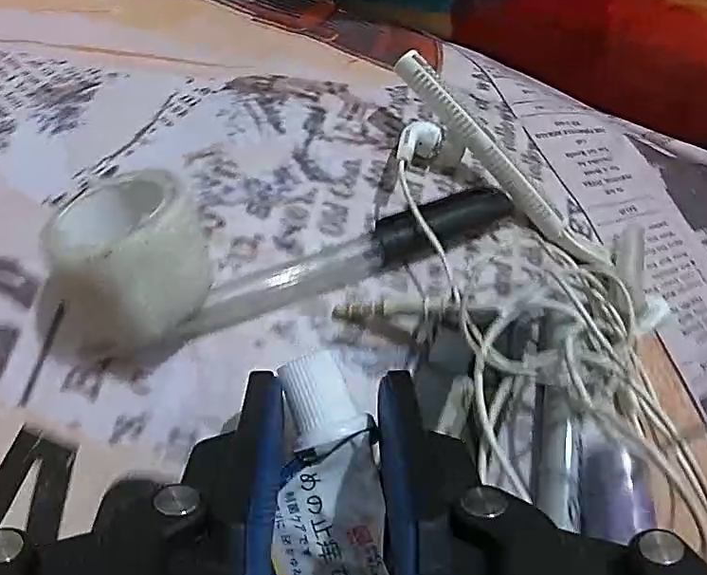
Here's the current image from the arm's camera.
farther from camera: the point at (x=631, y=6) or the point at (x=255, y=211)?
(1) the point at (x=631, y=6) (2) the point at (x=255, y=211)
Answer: (1) the point at (x=631, y=6)
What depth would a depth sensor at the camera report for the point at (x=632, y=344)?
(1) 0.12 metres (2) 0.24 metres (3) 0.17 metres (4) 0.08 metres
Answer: (3) 0.17 metres
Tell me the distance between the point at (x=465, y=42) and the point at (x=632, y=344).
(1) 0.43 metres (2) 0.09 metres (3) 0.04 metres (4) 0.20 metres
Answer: (4) 0.20 metres
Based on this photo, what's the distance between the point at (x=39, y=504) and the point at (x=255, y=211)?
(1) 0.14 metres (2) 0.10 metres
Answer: (2) 0.10 metres
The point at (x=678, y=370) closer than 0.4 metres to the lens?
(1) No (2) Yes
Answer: (2) Yes
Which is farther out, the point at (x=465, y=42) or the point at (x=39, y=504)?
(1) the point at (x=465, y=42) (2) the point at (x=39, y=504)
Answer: (1) the point at (x=465, y=42)
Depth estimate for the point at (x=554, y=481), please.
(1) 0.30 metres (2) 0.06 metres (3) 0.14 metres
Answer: (3) 0.14 metres
